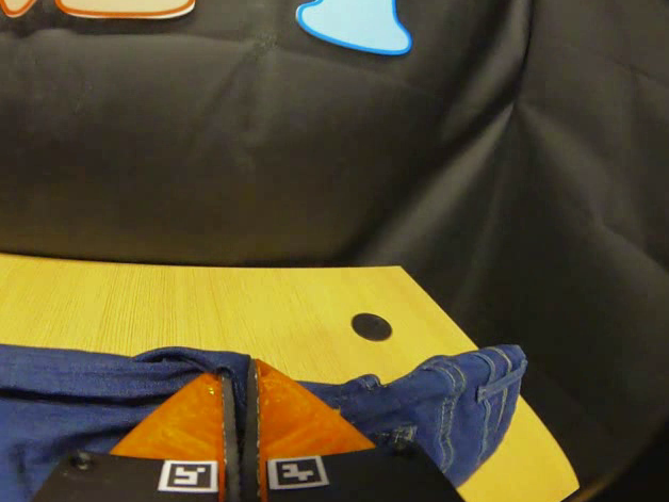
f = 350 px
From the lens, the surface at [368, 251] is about 0.600 meters away.
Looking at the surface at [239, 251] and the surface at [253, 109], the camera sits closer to the surface at [253, 109].
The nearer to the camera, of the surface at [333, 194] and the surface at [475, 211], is the surface at [333, 194].
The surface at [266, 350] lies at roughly 0.348 meters from the camera.
